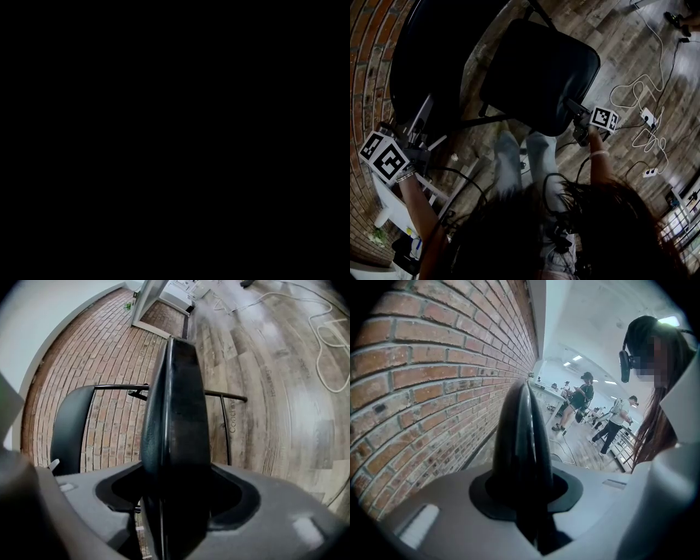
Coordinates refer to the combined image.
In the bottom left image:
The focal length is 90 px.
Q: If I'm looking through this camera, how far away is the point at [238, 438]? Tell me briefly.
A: Looking through the camera, the point at [238, 438] is about 41cm away.
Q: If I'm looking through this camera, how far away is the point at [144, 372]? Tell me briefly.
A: Looking through the camera, the point at [144, 372] is about 76cm away.
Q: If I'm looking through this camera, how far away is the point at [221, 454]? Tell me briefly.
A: Looking through the camera, the point at [221, 454] is about 48cm away.
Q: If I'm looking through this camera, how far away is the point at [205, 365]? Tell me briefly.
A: Looking through the camera, the point at [205, 365] is about 70cm away.
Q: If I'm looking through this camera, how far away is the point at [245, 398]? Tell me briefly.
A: Looking through the camera, the point at [245, 398] is about 40cm away.
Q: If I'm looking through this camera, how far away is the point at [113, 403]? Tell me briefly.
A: Looking through the camera, the point at [113, 403] is about 62cm away.
